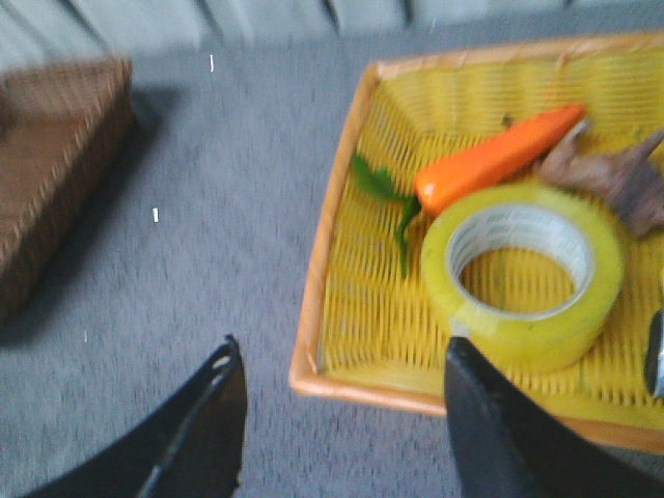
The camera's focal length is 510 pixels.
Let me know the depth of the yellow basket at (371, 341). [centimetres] Around 33.4 centimetres.
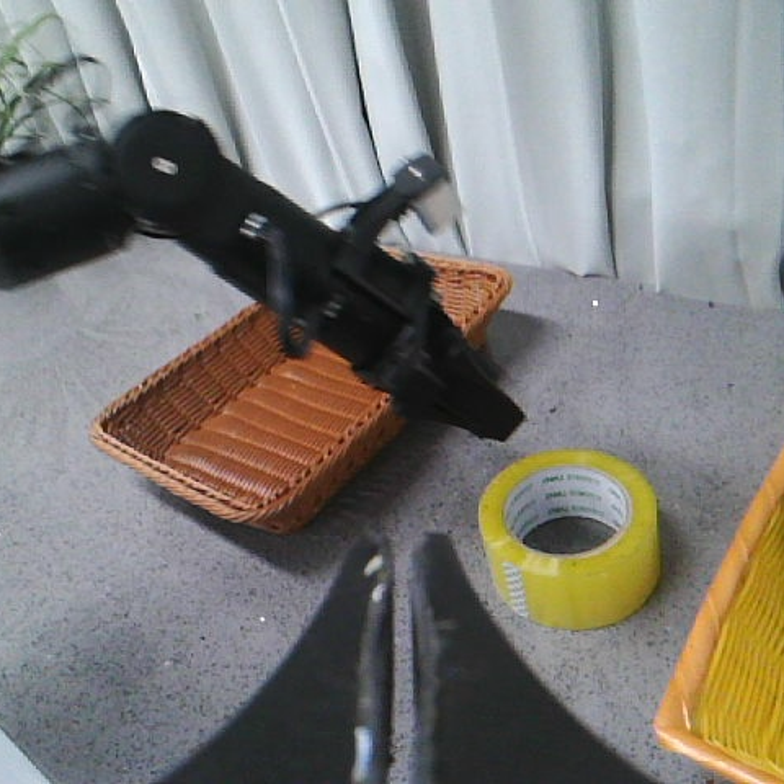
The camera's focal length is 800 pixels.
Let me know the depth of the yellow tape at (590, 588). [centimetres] Around 47.4 centimetres.
